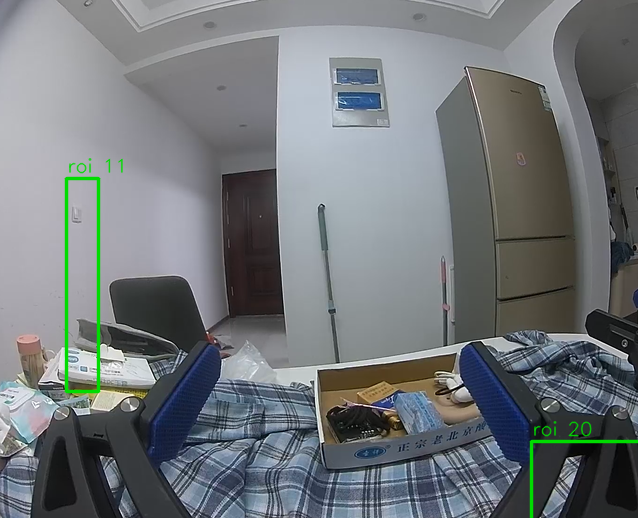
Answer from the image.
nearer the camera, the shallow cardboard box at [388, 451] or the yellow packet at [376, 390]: the shallow cardboard box
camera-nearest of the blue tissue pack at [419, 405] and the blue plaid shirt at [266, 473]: the blue plaid shirt
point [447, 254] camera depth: 5.0 ft
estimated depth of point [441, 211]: 4.9 ft
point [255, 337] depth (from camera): 10.8 ft
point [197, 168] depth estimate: 10.8 ft
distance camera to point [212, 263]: 12.3 ft
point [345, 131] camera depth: 5.0 ft
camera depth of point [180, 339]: 3.0 ft
